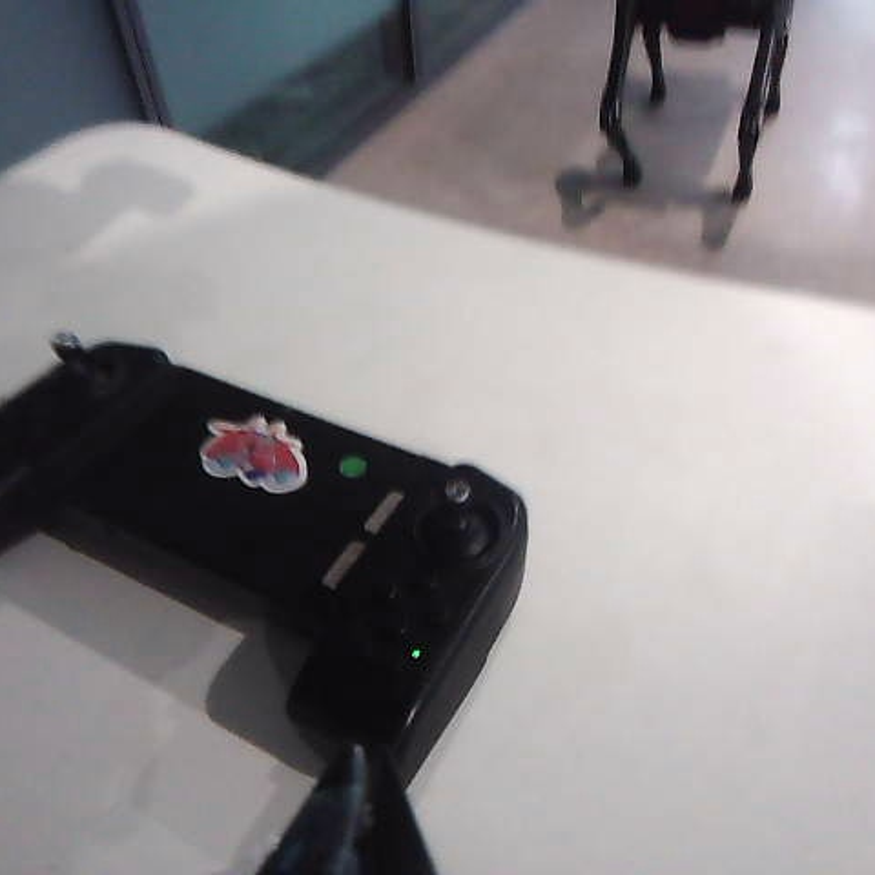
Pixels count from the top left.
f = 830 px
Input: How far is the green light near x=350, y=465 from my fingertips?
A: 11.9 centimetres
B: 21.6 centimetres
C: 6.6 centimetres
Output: B
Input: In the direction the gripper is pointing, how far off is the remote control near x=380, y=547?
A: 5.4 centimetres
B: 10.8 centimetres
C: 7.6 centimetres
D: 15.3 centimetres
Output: D
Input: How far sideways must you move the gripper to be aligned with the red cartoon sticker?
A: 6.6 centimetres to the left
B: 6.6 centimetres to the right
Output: A
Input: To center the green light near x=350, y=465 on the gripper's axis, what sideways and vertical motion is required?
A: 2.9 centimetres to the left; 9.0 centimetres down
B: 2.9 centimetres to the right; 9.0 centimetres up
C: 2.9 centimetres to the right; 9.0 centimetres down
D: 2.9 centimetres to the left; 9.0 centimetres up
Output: A
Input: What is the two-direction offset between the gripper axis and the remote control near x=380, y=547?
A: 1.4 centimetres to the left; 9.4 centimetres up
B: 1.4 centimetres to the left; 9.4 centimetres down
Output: B
